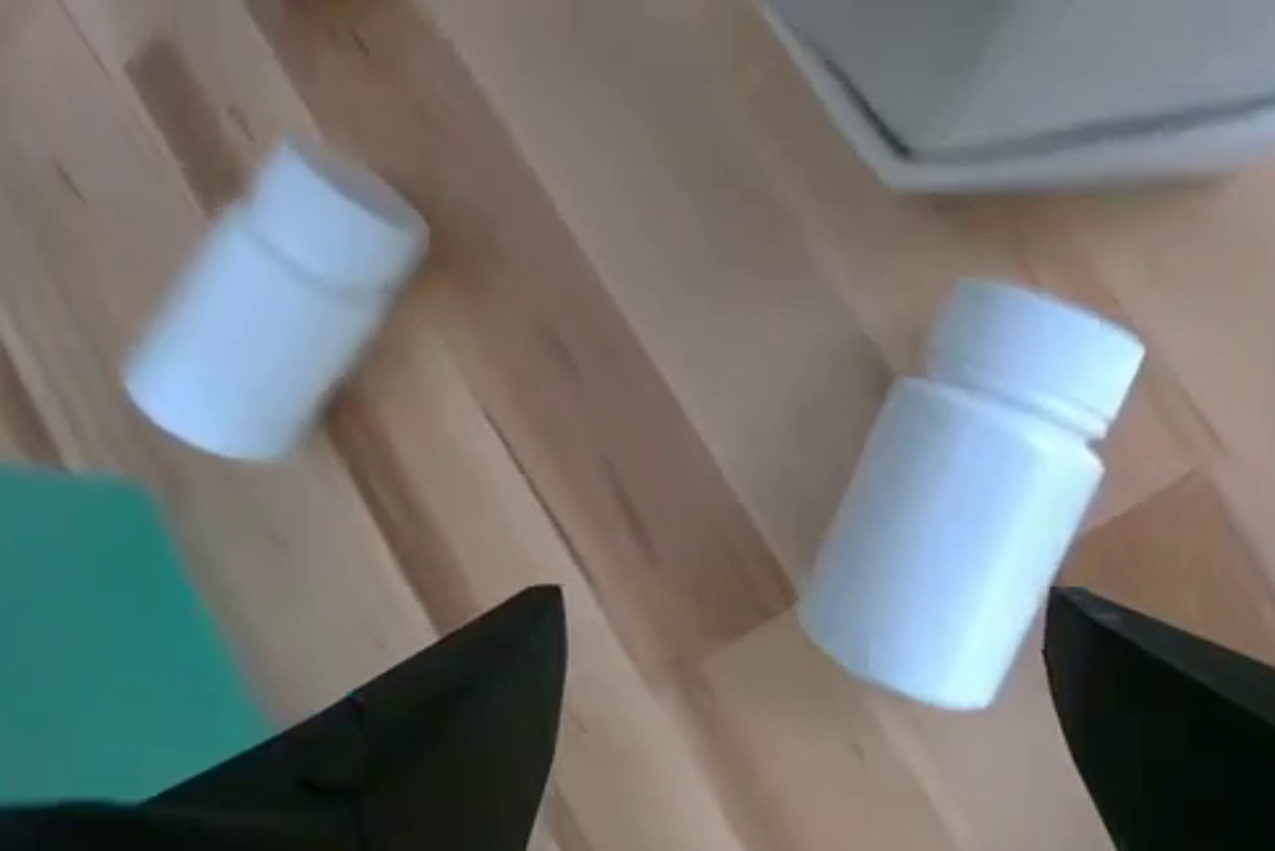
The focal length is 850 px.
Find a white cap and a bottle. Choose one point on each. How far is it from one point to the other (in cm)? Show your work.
White cap: pixel (1022, 344), depth ≈ 13.9 cm
Bottle: pixel (969, 493), depth ≈ 14.2 cm
Offset across the image ≈ 2.6 cm
Depth offset = 14.2 − 13.9 = 0.3 cm
Distance = √(offset across the image² + depth offset²) = √(2.6² + 0.3²) = 2.6 cm
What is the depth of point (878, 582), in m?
0.147
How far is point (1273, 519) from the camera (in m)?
0.159
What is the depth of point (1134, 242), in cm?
16.4
